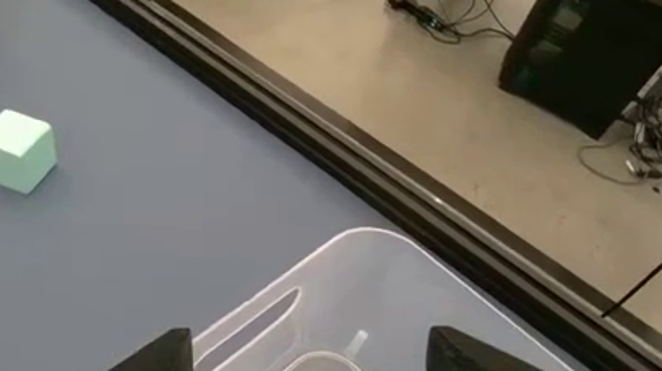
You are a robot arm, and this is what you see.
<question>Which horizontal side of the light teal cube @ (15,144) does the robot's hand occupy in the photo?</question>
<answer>right</answer>
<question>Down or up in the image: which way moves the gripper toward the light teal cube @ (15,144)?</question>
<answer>up</answer>
